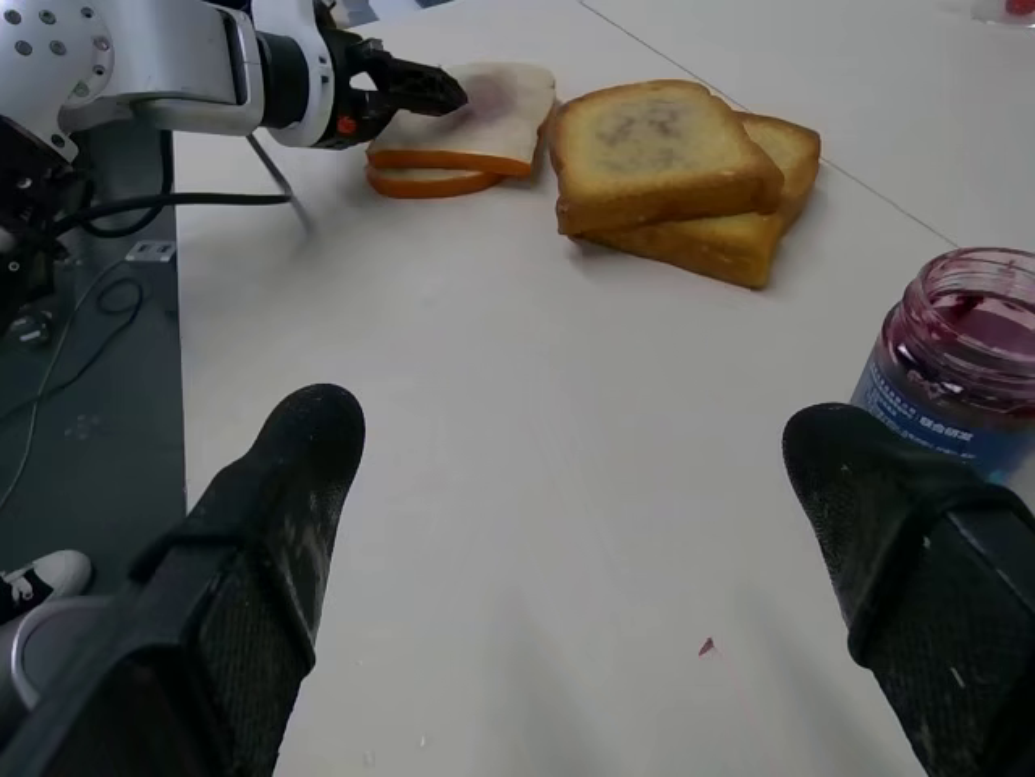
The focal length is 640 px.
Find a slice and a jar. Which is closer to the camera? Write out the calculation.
Slice: at (649, 152), depth ≈ 33.8 cm
Jar: at (946, 379), depth ≈ 18.7 cm
Comparison: 18.7 < 33.8
Closer: jar
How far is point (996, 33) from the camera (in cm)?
46.9
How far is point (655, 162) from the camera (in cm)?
33.1
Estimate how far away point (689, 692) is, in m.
0.198
